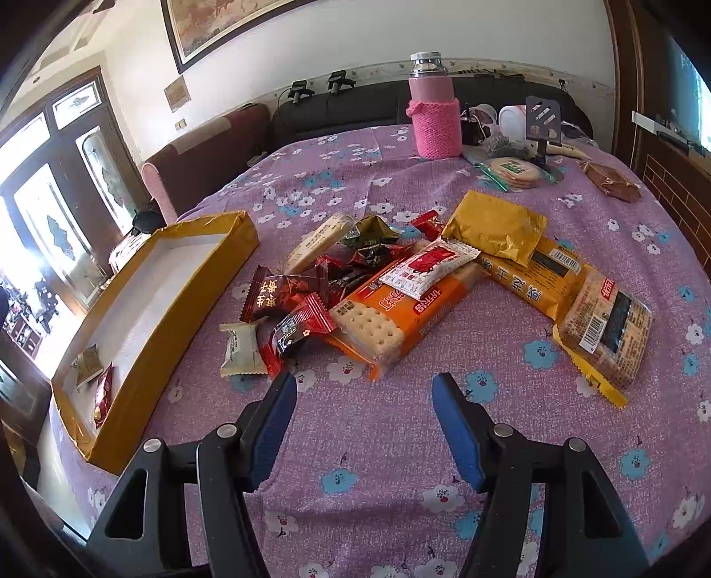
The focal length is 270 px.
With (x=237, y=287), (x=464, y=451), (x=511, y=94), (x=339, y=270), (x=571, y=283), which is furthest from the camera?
(x=511, y=94)

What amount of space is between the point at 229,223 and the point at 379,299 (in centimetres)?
24.8

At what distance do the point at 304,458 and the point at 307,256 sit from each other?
0.537ft

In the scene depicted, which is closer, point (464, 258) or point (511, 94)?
point (464, 258)

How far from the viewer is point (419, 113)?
13.30 inches

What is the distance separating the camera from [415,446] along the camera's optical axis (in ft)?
0.447

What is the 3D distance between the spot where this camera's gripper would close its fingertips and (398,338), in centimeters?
4.5

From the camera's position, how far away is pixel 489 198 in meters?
0.197

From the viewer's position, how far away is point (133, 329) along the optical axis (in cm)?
25.5

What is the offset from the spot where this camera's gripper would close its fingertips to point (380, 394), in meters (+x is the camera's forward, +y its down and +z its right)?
(0.033, 0.018, 0.010)

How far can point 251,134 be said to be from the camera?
142.4 centimetres

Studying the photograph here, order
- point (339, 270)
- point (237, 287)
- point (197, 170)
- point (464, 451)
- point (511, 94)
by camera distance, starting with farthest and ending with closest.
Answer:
1. point (197, 170)
2. point (511, 94)
3. point (237, 287)
4. point (339, 270)
5. point (464, 451)

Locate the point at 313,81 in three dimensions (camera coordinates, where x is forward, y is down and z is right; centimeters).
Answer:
(130.4, -145.2, -31.9)

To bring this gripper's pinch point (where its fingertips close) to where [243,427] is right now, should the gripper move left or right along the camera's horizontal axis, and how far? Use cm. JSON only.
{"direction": "left", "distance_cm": 3.9}

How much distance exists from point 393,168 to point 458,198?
140mm

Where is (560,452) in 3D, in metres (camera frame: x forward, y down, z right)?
(0.062, 0.048, 0.065)

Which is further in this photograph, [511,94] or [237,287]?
[511,94]

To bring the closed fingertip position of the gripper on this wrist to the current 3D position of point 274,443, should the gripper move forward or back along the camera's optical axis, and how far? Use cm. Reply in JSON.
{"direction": "back", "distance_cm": 4.8}

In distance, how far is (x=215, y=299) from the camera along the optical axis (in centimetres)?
25.1

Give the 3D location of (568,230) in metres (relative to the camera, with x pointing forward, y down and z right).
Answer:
(0.222, -0.080, 0.219)

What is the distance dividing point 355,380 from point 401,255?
103 mm

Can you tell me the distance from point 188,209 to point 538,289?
5.124ft

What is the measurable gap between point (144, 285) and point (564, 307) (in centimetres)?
50.6

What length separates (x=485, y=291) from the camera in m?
0.199

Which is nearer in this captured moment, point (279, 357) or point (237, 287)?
point (279, 357)

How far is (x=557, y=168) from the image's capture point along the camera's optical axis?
1.077 ft

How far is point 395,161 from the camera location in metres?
0.388
